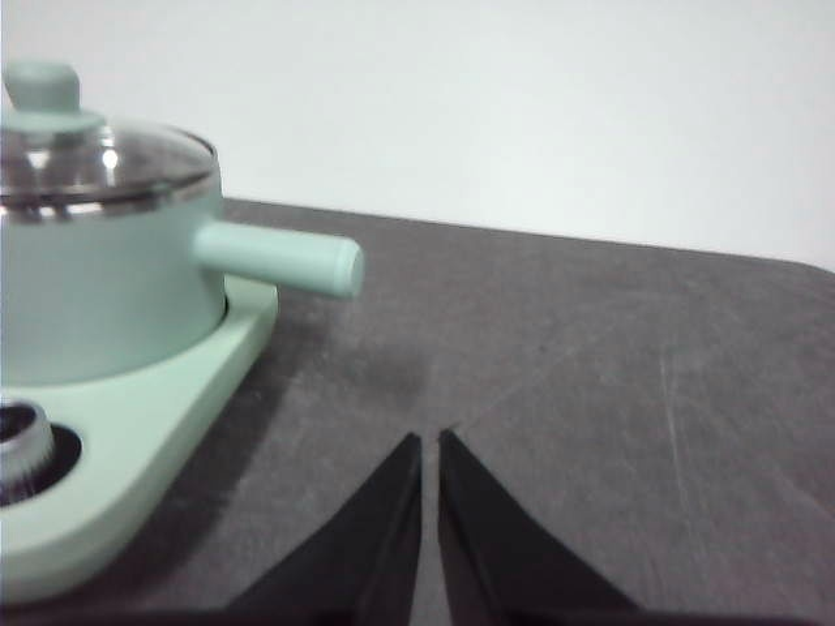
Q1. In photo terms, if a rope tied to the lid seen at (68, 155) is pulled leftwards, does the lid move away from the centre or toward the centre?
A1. away from the centre

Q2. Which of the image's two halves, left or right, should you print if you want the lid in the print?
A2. left

